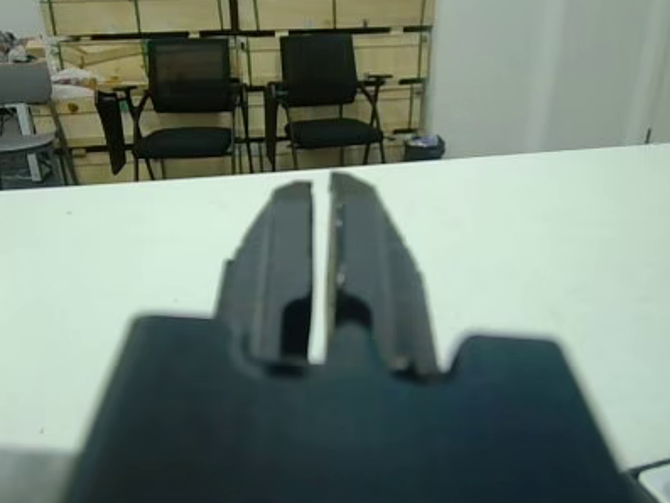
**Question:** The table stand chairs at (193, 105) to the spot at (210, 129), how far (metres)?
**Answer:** 0.16 meters

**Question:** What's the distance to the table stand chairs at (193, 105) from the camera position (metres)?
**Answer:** 2.74 meters

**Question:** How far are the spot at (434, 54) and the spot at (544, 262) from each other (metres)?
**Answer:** 2.87 meters

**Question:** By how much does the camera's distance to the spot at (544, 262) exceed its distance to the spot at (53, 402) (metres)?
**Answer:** 0.15 meters

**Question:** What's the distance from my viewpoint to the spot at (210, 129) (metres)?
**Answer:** 2.74 meters

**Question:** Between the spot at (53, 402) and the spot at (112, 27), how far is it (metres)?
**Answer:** 3.25 meters

